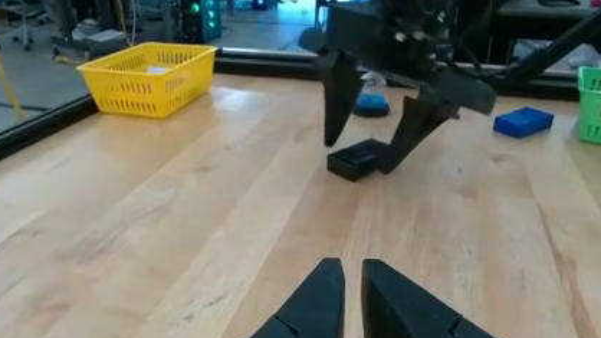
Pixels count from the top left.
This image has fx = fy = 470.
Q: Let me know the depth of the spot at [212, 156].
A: 45.7 centimetres.
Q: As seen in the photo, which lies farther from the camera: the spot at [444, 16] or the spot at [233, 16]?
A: The spot at [233, 16].
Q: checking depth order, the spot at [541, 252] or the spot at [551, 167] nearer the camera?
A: The spot at [541, 252].
